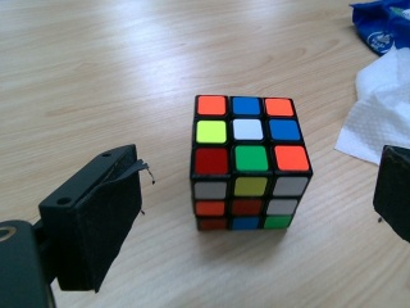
Physically, the cube at (248, 161) is about 3.0 in in length.
The width across the cube at (248, 161) works out to 2.1 in.
The distance between the lens and the cube at (248, 161) is 5.0 in.
